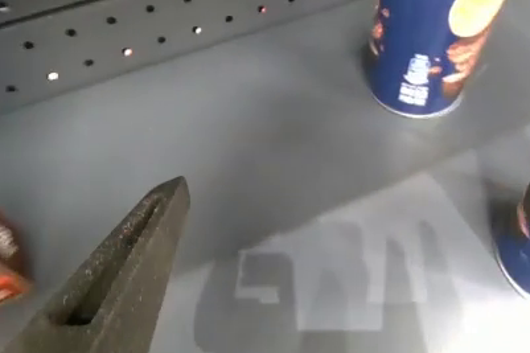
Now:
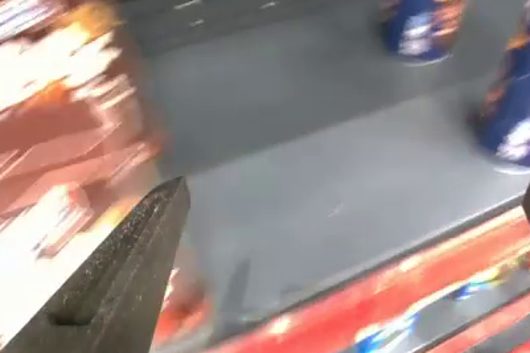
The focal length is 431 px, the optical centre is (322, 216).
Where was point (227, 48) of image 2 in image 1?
[142, 95]
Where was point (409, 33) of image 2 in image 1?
[404, 78]
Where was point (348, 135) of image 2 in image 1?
[309, 248]
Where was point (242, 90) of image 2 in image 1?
[156, 169]
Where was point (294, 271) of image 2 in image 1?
out of view
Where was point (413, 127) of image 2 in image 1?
[407, 231]
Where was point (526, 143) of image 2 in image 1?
out of view
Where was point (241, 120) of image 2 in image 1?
hidden
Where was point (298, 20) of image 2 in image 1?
[247, 45]
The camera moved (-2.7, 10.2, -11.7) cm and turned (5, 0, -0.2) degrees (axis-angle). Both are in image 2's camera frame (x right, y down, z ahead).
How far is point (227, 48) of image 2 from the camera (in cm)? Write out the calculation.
Same point in image 1: (142, 95)
Lens distortion: small
Corrected for the turn = (142, 95) rotated by (-5, 0, 0.2) degrees = (146, 134)
Parallax in y = 134 - 48 = 86 px
Pixels from centre = 134 - 216 = -82 px
Depth = (focal length * move down - pixels from centre * move ahead) / parallax = (431 * 10.2 - (-82) * (-11.7)) / 86 = (4396.2 - 959.4) / 86 = 3436.8 / 86 = 40.0 cm
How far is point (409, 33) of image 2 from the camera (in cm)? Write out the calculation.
Same point in image 1: (404, 78)
Lens distortion: small
Corrected for the turn = (404, 78) rotated by (-5, 0, 0.2) degrees = (402, 119)
Parallax in y = 119 - 33 = 86 px
Pixels from centre = 119 - 216 = -97 px
Depth = (focal length * move down - pixels from centre * move ahead) / parallax = (431 * 10.2 - (-97) * (-11.7)) / 86 = (4396.2 - 1134.9) / 86 = 3261.3 / 86 = 37.9 cm
